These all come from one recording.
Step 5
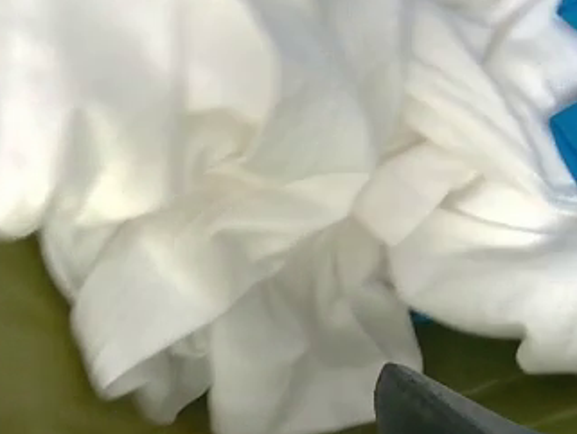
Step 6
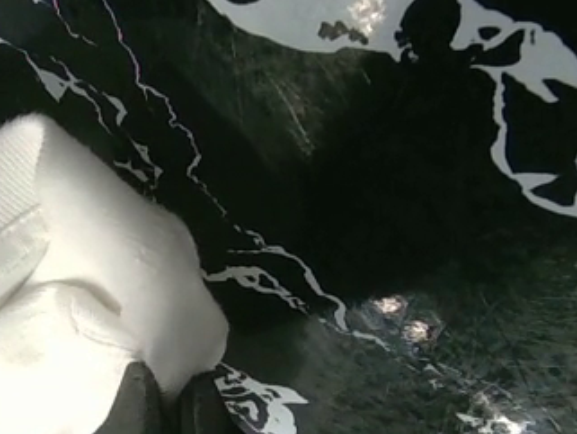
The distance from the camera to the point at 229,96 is 11 cm.
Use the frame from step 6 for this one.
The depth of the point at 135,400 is 11 cm.
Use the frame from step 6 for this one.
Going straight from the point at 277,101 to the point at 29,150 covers 4 cm.
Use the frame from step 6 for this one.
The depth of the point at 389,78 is 10 cm.
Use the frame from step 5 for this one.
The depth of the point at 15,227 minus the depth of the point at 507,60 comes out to -6 cm.
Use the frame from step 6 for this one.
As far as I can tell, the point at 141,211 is 13 cm from the camera.
